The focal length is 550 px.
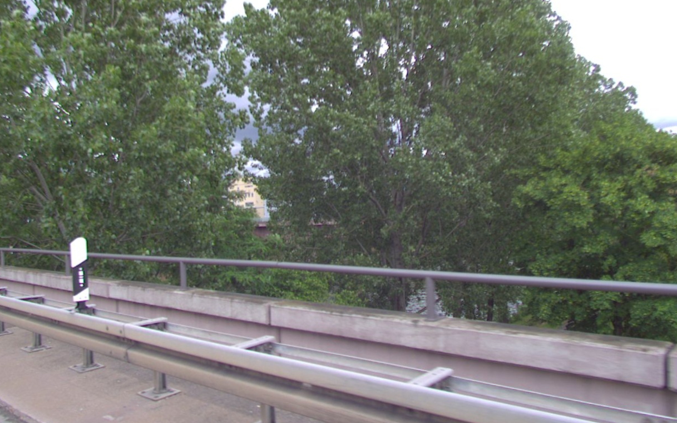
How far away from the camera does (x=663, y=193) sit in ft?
62.5

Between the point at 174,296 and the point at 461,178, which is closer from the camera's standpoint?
the point at 174,296

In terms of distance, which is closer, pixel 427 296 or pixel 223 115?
pixel 223 115

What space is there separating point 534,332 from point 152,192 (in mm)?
37290

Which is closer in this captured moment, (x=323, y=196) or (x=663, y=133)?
(x=663, y=133)

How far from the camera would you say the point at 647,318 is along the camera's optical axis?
60.4 feet

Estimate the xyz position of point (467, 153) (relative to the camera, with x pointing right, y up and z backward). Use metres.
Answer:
(4.82, 2.14, -21.40)

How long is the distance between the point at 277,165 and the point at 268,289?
330 inches

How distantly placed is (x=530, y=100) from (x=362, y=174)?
24.6ft

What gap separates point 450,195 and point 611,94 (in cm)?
3260

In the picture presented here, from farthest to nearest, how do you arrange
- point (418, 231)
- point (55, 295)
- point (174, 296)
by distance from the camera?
point (418, 231)
point (174, 296)
point (55, 295)

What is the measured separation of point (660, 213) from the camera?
18227mm

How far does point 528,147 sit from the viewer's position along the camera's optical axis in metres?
22.4

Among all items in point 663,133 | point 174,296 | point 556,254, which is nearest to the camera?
point 174,296

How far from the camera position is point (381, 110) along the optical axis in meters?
23.1

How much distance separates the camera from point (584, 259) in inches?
826

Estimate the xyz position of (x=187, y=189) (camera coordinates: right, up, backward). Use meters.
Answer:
(-4.04, 0.56, -14.60)

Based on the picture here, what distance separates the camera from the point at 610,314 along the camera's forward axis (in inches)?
866

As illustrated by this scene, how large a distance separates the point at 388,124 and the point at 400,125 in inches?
63.1

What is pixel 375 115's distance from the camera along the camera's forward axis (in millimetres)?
21848

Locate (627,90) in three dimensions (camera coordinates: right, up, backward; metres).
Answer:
(25.74, 10.49, -51.61)

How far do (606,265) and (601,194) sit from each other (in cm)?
232

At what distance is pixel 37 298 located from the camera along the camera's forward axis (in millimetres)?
8578
